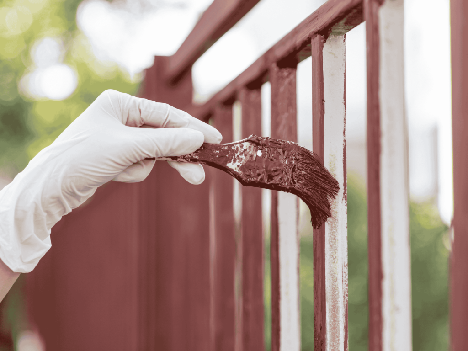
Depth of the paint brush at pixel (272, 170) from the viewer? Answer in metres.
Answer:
It's 0.342 metres away.
